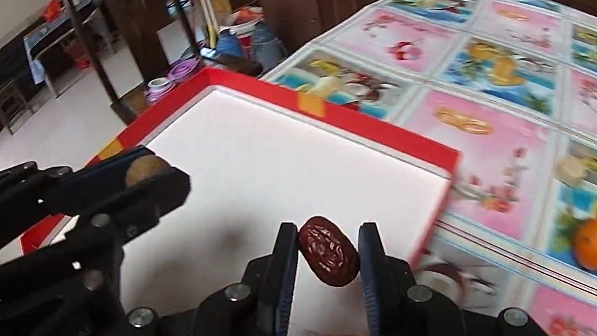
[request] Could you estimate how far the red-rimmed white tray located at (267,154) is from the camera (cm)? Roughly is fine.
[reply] 25
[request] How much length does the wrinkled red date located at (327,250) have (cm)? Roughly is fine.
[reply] 3
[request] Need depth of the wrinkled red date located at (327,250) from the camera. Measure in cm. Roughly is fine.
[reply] 11
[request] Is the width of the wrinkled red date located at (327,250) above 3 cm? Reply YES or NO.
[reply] NO
